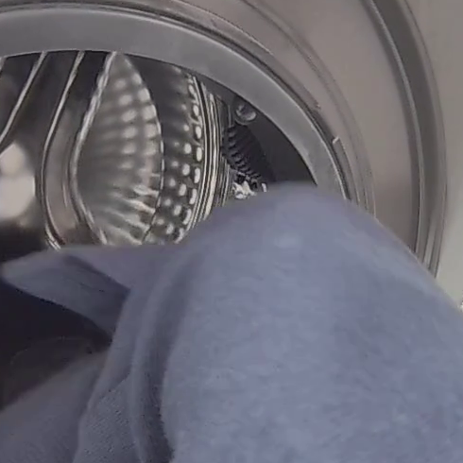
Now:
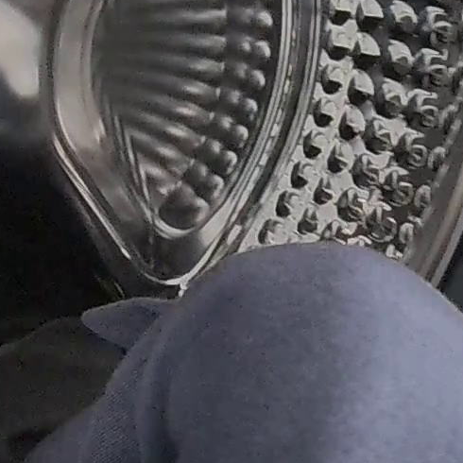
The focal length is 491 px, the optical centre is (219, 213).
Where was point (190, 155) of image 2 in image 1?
[140, 235]
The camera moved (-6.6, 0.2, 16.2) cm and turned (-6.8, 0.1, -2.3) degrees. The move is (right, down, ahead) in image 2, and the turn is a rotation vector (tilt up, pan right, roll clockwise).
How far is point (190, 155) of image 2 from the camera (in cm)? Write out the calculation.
In image 1: (140, 235)
Lens distortion: small
With the camera's turn undone = (140, 235) rotated by (6.8, -0.1, 2.3) degrees = (139, 173)
Parallax in x = 139 − 190 = -51 px
Pixels from centre = 139 − 219 = -80 px
Depth = (focal length × move right − pixels from centre × move ahead) ÷ parallax = (491 × (-6.6) − (-80) × 16.2) ÷ (-51) = (-3240.6 − (-1296)) ÷ (-51) = -1944.6 ÷ (-51) = 38.1 cm
